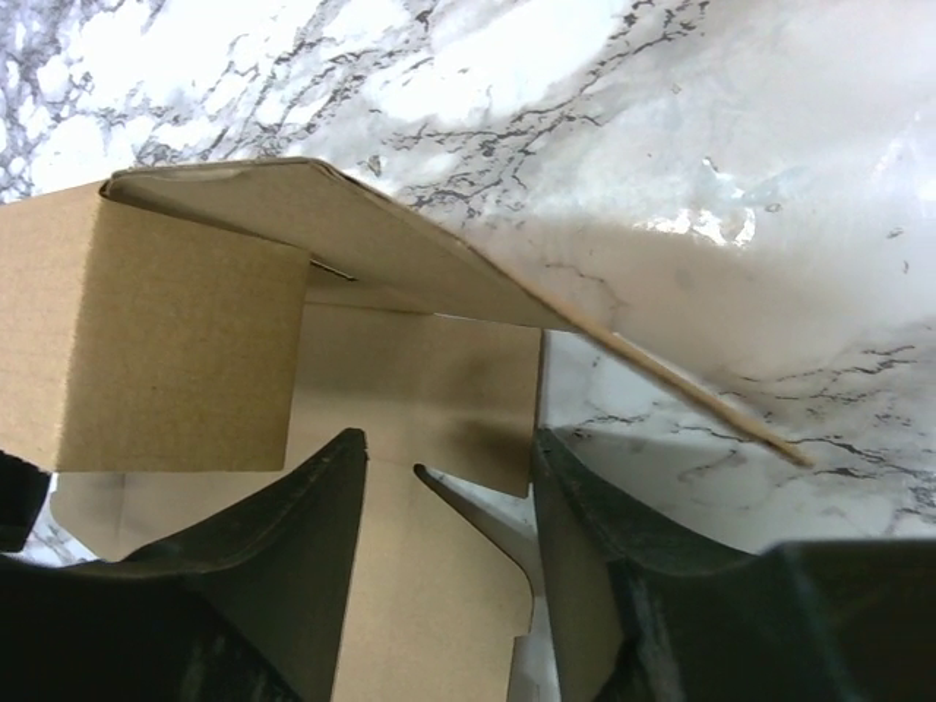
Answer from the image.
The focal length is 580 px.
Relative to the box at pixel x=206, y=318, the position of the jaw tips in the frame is lower.
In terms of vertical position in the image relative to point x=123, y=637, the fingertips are further up.
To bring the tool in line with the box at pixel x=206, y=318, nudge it left.
